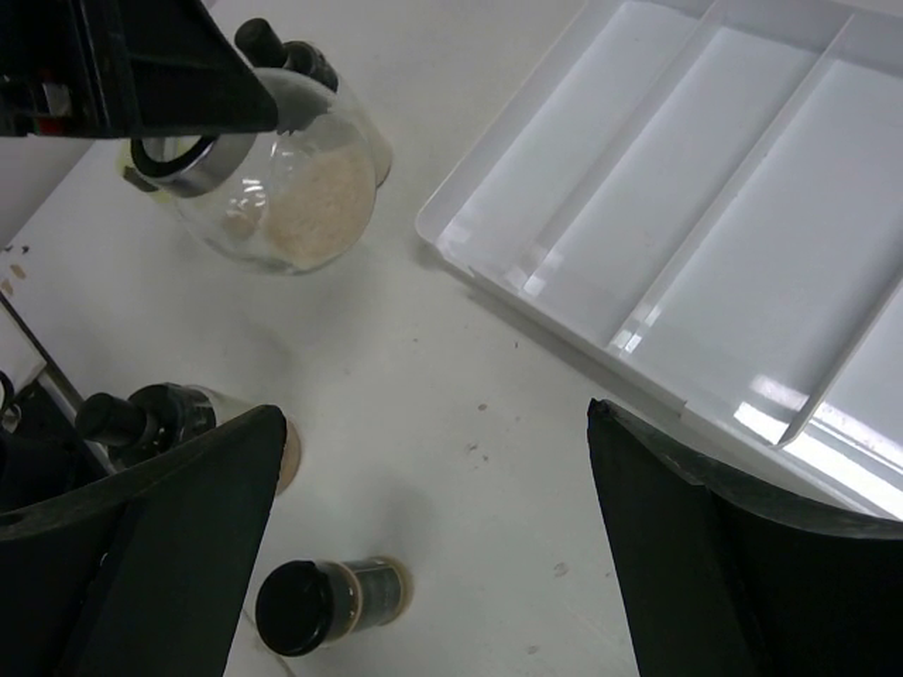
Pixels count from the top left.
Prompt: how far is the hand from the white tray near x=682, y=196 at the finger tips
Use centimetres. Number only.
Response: 29.0

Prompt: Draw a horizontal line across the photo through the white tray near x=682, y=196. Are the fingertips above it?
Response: no

